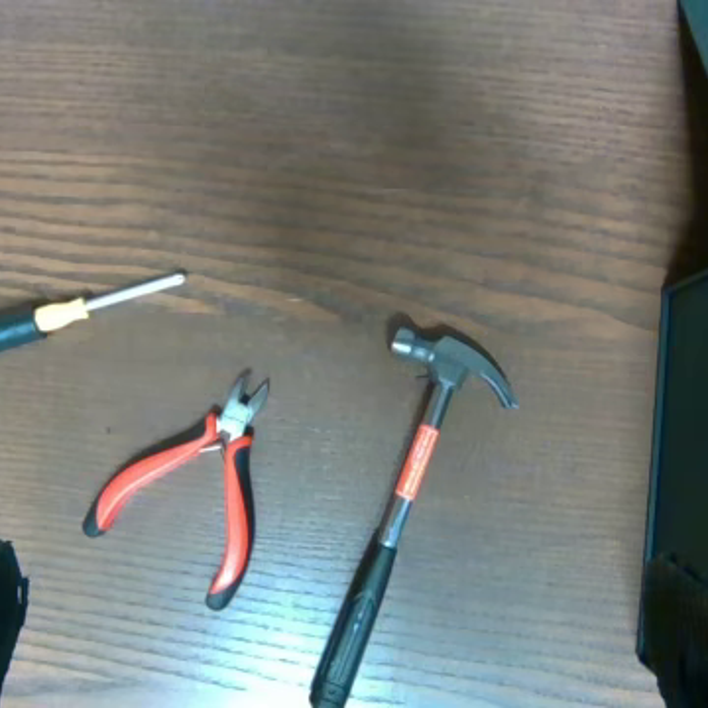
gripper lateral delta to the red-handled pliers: 5 centimetres to the left
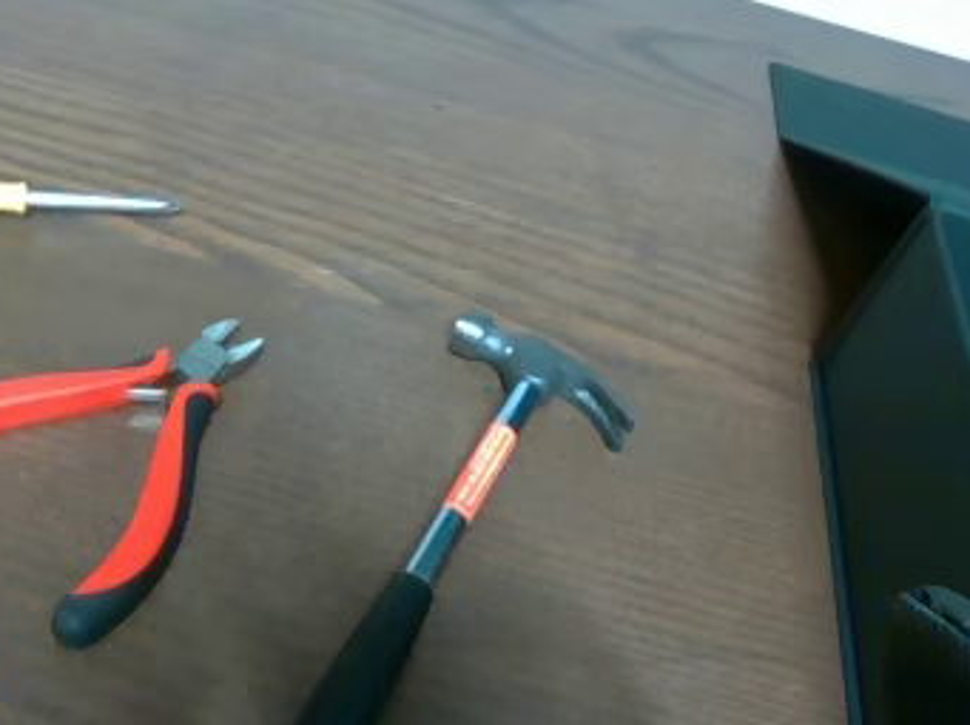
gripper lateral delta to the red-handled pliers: 12 centimetres to the left
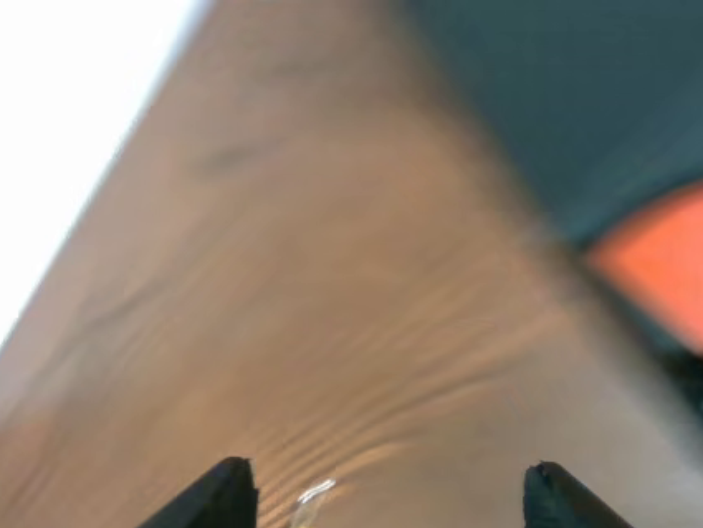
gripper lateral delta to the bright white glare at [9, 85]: 27 centimetres to the left
